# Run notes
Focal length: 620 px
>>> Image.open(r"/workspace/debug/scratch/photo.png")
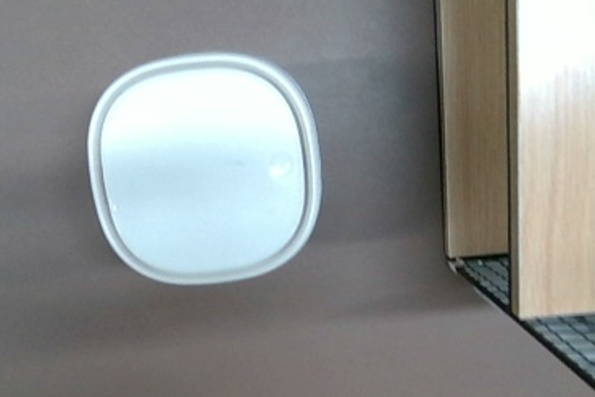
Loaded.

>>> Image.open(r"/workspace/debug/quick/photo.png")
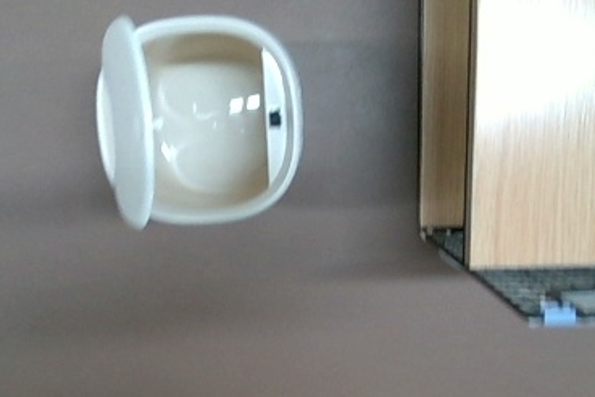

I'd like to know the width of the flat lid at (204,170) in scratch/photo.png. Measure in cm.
For the flat lid at (204,170) in scratch/photo.png, the width is 13.1 cm.
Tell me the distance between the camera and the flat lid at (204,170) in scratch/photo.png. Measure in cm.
From the lens, the flat lid at (204,170) in scratch/photo.png is about 35.7 cm away.
